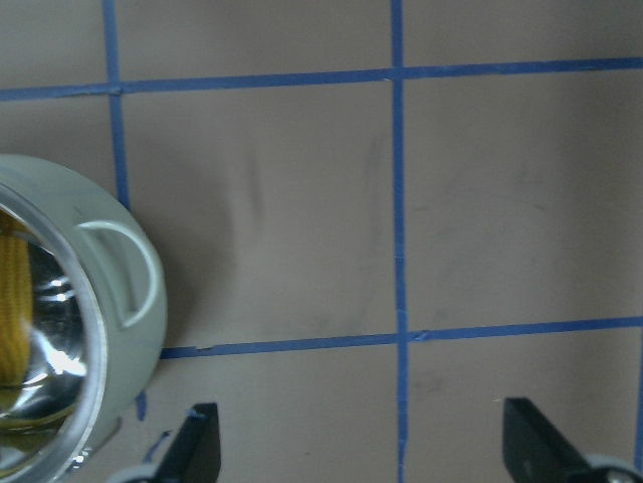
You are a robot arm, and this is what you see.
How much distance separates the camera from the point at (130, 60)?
Roughly 0.387 m
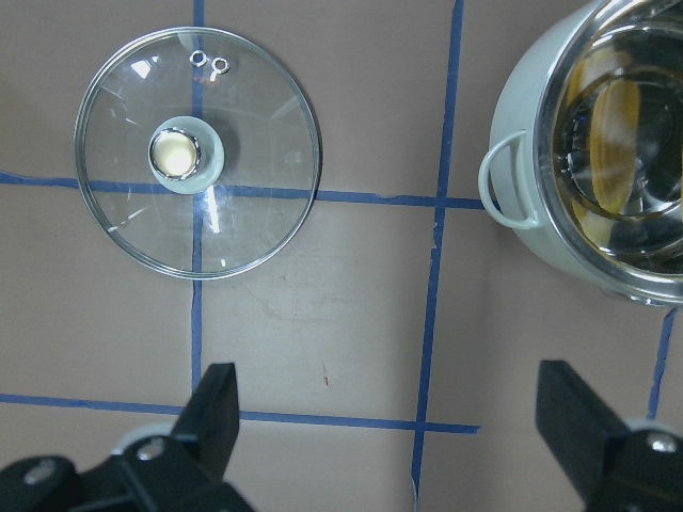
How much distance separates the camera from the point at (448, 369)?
Roughly 0.496 m
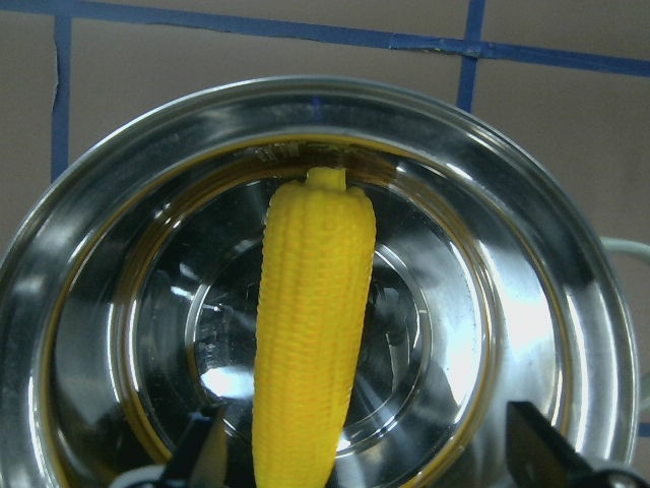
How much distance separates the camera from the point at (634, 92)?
Roughly 0.293 m
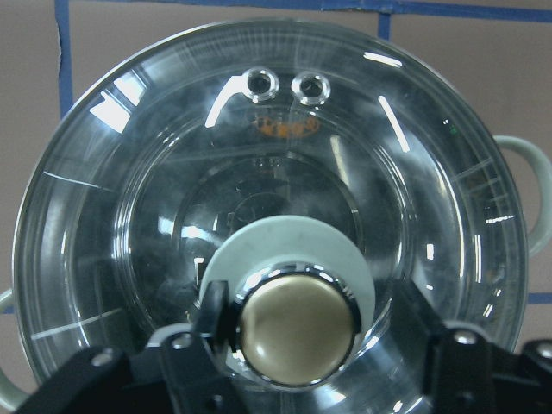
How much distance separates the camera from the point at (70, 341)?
Roughly 0.176 m
